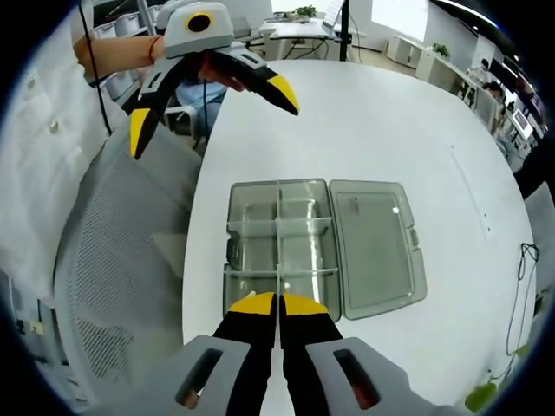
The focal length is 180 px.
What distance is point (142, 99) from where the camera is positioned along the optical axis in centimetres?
11.4

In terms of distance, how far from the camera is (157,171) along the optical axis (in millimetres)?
236

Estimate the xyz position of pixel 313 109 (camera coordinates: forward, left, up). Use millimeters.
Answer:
(348, -77, 221)

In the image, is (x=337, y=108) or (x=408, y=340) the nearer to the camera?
(x=408, y=340)

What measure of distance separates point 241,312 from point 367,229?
7.00 inches

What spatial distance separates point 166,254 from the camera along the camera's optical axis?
234mm

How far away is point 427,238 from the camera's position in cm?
21.0

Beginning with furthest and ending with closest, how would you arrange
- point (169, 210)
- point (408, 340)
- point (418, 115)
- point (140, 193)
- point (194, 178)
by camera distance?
point (418, 115)
point (194, 178)
point (169, 210)
point (140, 193)
point (408, 340)

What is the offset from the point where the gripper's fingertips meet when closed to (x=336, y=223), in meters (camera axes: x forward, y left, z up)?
(0.076, -0.063, 0.049)

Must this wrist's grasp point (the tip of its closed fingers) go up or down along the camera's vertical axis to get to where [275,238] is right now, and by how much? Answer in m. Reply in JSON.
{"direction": "up", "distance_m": 0.028}

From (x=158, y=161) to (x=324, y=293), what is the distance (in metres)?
0.30

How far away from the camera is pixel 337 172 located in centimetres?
27.0

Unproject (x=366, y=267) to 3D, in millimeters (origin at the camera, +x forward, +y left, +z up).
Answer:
(185, -100, -63)

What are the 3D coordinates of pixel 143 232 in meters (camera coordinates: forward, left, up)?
(0.210, 0.191, -0.030)

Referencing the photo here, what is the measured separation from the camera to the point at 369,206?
0.21 metres

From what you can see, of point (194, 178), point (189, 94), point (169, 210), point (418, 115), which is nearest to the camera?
point (169, 210)

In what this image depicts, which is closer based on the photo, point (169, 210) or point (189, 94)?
point (169, 210)

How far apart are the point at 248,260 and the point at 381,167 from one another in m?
0.26

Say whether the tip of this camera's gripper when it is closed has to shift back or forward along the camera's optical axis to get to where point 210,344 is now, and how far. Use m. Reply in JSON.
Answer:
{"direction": "back", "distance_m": 0.073}

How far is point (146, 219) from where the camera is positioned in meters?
0.22

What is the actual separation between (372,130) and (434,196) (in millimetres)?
178

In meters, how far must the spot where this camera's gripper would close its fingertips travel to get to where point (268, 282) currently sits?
0.09

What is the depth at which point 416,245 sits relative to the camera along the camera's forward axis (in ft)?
0.59

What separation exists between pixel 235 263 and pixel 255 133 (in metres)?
0.24

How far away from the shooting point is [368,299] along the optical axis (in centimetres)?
16.6

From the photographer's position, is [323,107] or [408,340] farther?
[323,107]

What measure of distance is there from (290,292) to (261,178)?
0.548 ft
